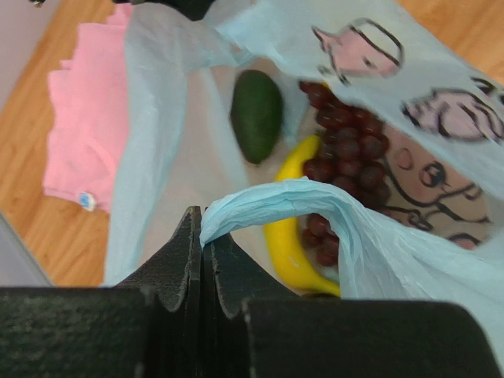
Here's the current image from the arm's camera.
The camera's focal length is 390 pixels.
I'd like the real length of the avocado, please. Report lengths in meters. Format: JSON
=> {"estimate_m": 0.099}
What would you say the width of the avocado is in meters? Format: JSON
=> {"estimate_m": 0.056}
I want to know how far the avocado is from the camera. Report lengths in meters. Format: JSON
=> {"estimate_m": 0.414}
